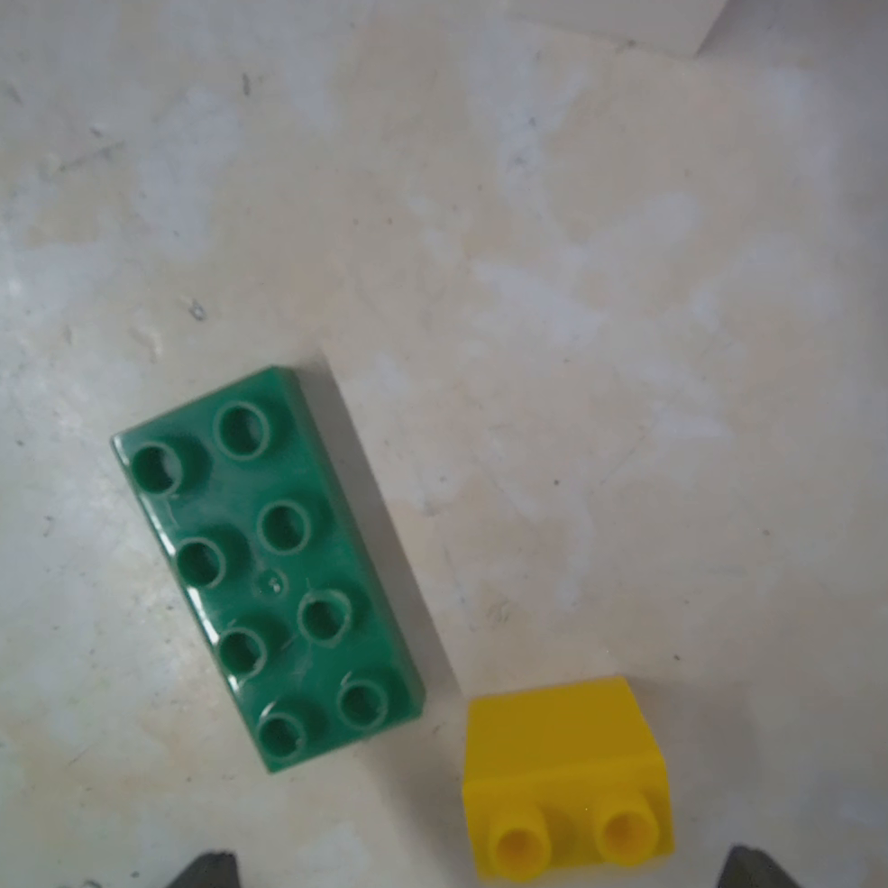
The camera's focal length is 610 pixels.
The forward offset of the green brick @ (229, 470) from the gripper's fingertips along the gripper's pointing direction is 3 centimeters.
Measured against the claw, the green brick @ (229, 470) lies left.
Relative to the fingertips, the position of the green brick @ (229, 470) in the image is higher.
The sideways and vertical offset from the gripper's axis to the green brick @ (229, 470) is 4 centimeters to the left and 5 centimeters up.
